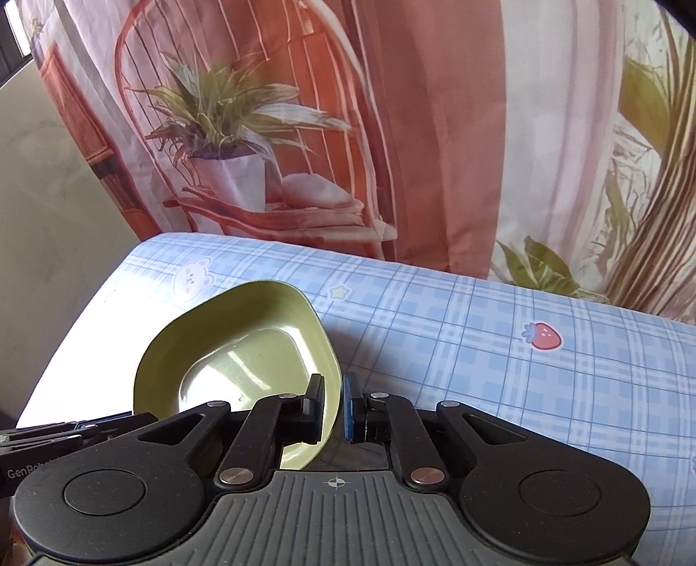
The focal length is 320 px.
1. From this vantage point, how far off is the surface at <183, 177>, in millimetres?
465 millimetres.
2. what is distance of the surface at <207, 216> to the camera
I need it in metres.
0.521 metres.
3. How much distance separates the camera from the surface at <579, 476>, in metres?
0.046 metres.
